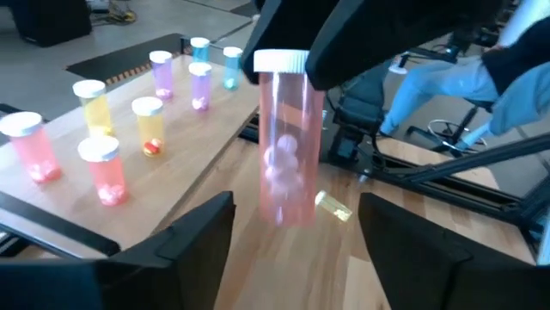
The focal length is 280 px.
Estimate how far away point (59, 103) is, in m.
1.98
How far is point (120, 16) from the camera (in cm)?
342.8
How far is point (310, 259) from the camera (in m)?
0.41
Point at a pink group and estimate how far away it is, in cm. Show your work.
Position in the image: (31, 147)
Edges: (16, 112), (42, 183)
Size in pixels = √((42 − 16)² + (183 − 112)²) = 76 px
True size ≈ 6.7 cm
Distance from the camera = focal length × true size ÷ size in pixels = 280 × 6.7 ÷ 76 = 24.7 cm
